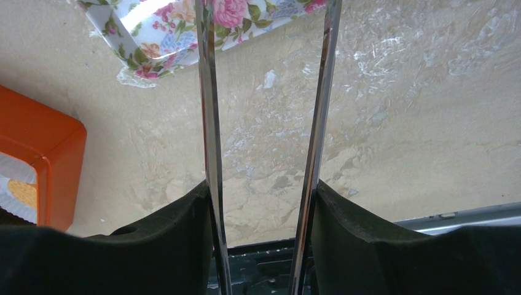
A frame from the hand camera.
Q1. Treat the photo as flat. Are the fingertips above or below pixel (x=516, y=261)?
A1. Above

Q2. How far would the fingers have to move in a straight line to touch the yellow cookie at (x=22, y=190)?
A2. 31.2 centimeters

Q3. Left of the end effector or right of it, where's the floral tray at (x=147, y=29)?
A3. Left

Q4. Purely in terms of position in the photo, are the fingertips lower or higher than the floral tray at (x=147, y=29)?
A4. Lower

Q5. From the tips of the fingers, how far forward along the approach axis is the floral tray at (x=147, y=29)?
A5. 10.9 centimeters

